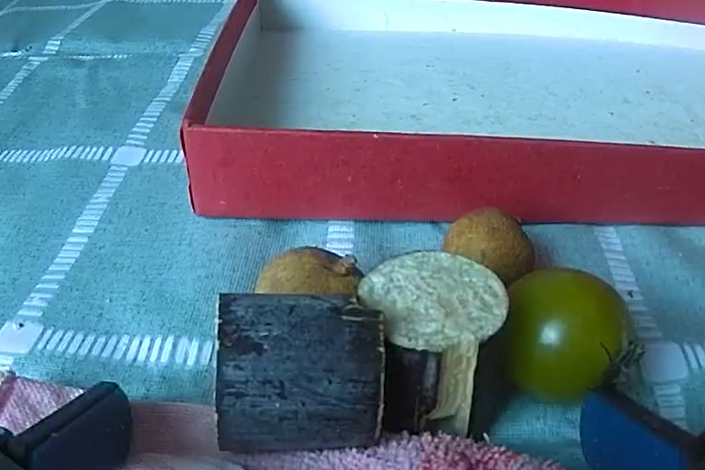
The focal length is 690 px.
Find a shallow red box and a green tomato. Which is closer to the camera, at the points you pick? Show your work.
Shallow red box: at (358, 94), depth ≈ 29.9 cm
Green tomato: at (567, 326), depth ≈ 14.9 cm
Comparison: 14.9 < 29.9
Answer: green tomato
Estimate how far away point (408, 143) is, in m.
0.201
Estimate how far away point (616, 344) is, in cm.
15.0
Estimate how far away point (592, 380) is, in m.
0.148
